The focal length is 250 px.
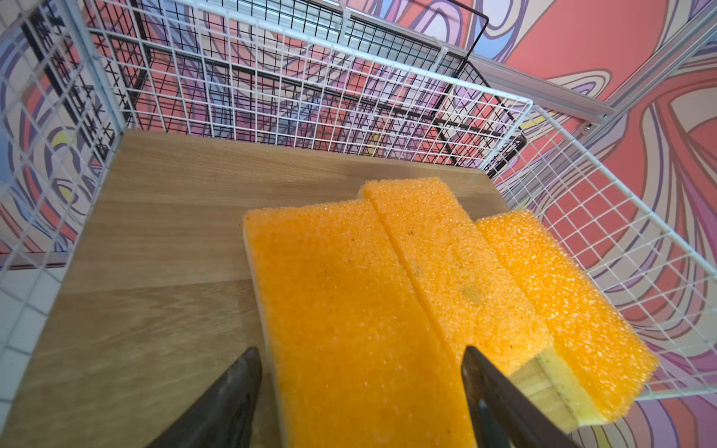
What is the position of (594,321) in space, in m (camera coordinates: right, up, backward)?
(0.141, -0.058, -0.152)

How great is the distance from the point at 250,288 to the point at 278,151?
3.83 inches

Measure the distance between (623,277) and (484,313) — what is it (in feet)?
2.001

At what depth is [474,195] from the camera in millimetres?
232

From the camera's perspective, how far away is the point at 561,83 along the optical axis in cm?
46.3

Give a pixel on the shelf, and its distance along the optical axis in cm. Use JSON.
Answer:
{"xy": [154, 232], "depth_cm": 11.8}

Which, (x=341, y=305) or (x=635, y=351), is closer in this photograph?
(x=341, y=305)

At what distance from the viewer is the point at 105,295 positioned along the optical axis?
0.098m

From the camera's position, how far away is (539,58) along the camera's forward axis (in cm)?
41.6

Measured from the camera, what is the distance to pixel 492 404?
74mm

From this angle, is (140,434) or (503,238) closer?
(140,434)

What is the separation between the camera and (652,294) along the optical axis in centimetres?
46.9

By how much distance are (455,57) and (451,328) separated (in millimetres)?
337

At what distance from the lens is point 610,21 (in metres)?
0.394

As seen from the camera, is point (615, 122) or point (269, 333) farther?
point (615, 122)

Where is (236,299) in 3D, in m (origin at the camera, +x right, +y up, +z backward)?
(-0.056, -0.034, -0.113)

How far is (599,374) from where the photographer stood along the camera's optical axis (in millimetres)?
131
